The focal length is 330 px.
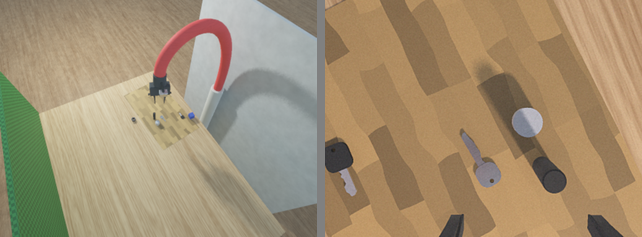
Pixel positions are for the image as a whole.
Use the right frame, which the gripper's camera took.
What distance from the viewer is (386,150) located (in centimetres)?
29.7

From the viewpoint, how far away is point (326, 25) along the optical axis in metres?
0.295

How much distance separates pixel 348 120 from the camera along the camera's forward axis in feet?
0.975

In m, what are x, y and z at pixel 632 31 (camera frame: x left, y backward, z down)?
(-0.131, -0.287, -0.077)

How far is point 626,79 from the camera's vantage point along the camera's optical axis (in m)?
0.288

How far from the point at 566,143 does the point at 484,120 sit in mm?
76

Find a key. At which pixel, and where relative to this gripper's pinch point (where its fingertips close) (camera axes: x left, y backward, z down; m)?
(484, 167), offset (0.016, -0.166, 0.004)

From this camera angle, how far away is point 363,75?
296mm

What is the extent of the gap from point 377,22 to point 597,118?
0.693ft

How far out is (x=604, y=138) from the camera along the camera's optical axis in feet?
0.950

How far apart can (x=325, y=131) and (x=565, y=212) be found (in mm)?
224

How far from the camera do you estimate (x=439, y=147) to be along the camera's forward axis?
295 mm

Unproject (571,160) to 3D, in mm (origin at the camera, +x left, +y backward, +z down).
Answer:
(-78, -291, 37)

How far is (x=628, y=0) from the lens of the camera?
0.286 meters

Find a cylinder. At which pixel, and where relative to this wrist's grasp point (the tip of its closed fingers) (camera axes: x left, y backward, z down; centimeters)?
[549,175], offset (-3.0, -10.4, 0.1)

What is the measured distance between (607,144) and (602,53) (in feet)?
0.268
